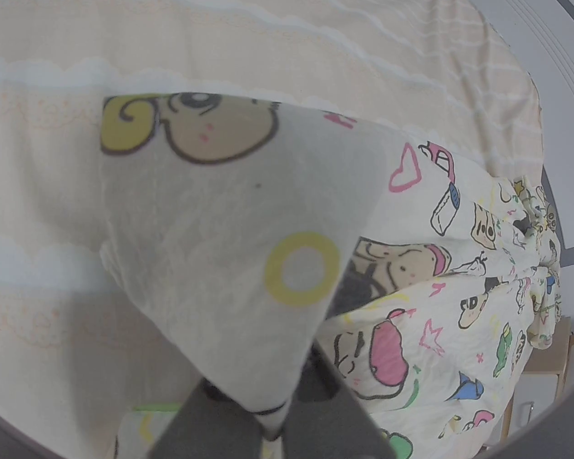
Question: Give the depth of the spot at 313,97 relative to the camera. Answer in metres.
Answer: 0.114

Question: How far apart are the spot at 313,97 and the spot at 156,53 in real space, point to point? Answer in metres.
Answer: 0.083

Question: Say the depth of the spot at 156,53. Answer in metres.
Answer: 0.078

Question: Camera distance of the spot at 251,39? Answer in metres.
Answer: 0.103

